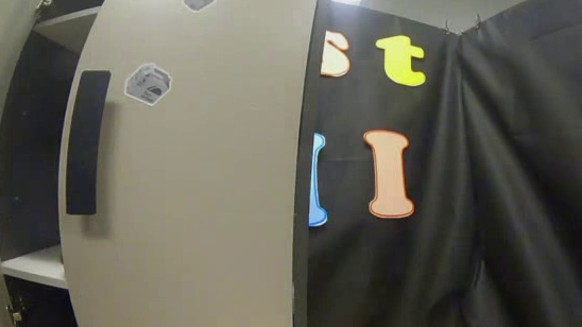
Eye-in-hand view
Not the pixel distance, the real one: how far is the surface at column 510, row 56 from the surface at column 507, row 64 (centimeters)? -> 3.1
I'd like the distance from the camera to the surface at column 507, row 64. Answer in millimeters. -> 875
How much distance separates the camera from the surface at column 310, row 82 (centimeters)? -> 38.0
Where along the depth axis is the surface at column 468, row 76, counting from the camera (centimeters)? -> 107.6
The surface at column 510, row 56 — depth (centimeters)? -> 86.2
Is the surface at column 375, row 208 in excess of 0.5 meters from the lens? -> Yes
